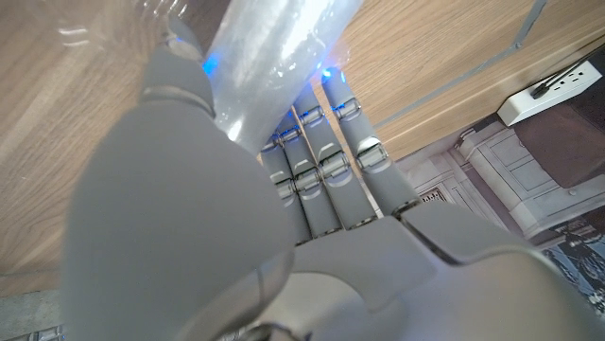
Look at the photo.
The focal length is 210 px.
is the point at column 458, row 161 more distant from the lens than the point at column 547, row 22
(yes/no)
yes
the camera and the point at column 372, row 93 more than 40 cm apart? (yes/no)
no
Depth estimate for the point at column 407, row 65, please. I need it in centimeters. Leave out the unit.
27.1
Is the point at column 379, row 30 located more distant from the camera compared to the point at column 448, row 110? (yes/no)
no
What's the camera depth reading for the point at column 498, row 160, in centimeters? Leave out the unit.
52.2
